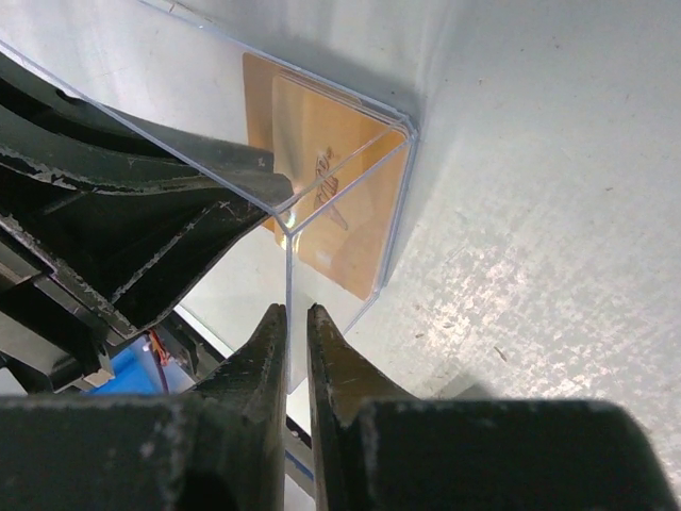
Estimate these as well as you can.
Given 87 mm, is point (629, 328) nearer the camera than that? No.
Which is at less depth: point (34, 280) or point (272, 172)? Of point (34, 280) and point (272, 172), the one in front from the camera's view is point (34, 280).
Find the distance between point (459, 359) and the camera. In this image, the depth of point (459, 359) is roughly 199 mm.
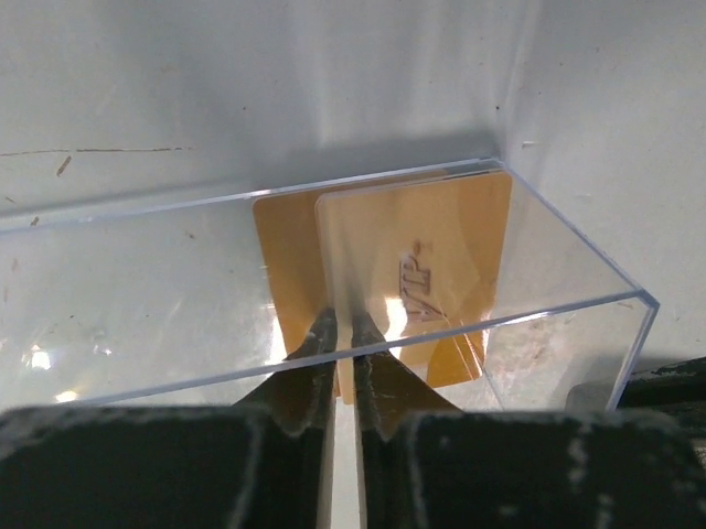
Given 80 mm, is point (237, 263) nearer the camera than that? No.
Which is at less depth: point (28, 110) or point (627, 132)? Of point (28, 110) and point (627, 132), the one in front from the camera's view is point (28, 110).
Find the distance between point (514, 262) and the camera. In this image, the depth of point (514, 262) is roughly 153 mm.
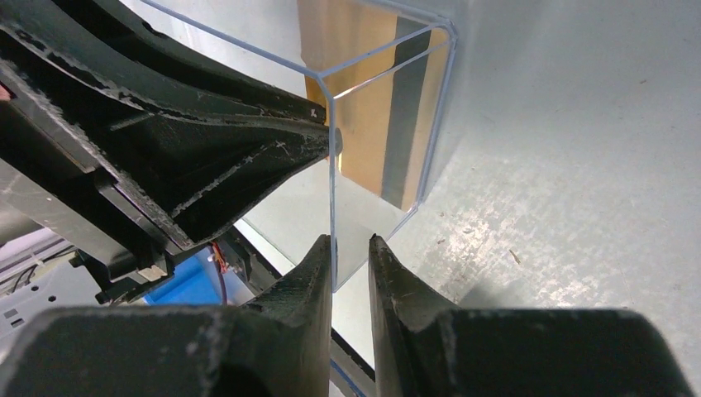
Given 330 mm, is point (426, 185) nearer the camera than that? Yes.
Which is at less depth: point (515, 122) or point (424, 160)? Of point (515, 122) and point (424, 160), the one in front from the camera's view is point (515, 122).
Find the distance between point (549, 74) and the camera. In this image, the depth of point (549, 74) is roughly 105 mm.
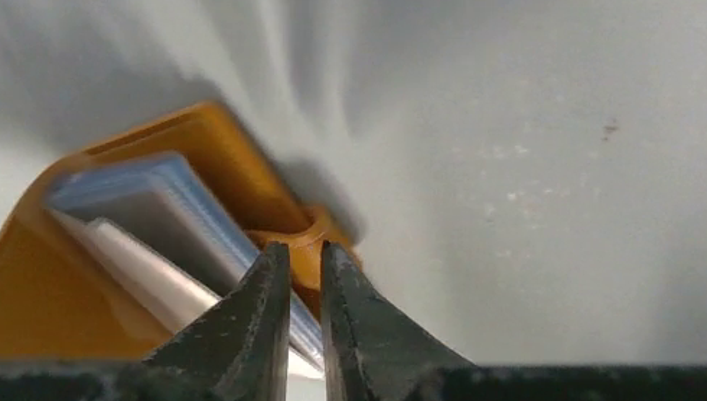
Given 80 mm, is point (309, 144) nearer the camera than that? No.
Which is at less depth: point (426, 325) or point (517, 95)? Of point (426, 325) and point (517, 95), the one in front from the camera's view is point (517, 95).
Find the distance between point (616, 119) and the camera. In this image, the depth of point (616, 119) is roughly 128 mm.
